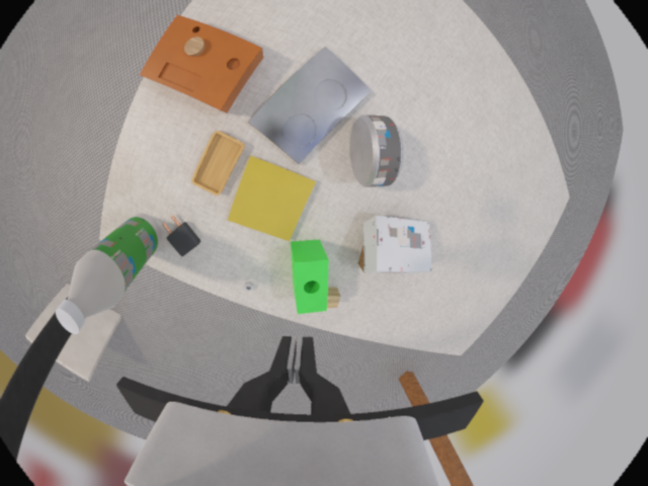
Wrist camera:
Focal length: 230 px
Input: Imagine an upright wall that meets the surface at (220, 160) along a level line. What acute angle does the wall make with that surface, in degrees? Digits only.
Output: 90
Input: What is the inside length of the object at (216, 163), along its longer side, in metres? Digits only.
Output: 0.067
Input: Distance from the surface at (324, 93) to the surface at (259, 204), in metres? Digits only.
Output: 0.160
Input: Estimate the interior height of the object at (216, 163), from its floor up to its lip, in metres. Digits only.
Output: 0.008
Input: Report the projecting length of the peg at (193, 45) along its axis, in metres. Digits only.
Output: 0.008
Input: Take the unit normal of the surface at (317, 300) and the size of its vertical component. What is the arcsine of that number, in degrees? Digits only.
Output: 90
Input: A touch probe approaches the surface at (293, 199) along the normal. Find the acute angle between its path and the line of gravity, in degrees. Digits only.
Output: 0
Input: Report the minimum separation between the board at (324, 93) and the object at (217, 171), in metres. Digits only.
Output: 0.023
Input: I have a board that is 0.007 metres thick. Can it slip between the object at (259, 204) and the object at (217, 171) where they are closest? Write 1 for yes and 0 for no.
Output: 1
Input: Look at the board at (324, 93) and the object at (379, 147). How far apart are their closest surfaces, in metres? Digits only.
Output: 0.015
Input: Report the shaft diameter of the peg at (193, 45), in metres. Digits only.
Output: 0.022
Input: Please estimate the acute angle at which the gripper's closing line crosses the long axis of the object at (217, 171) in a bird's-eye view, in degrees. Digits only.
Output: 58
